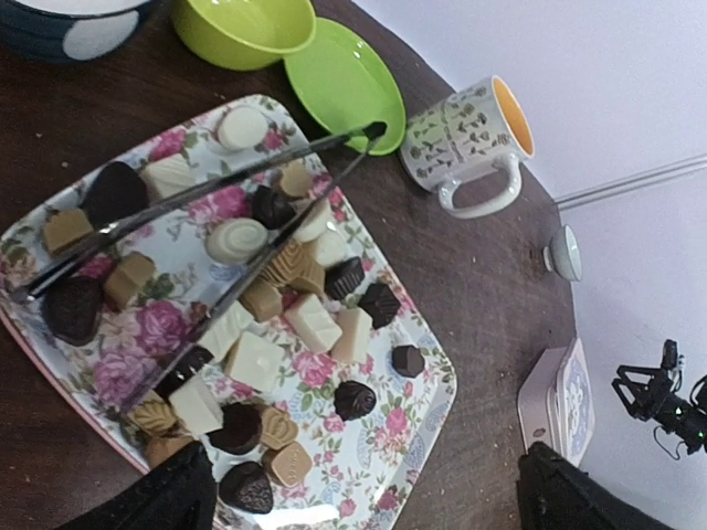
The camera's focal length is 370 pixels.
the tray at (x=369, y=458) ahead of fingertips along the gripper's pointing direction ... 11 centimeters
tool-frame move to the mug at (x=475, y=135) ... 10 centimeters to the right, 8 centimeters up, 27 centimeters forward
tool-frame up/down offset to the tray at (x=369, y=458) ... 14 centimeters down
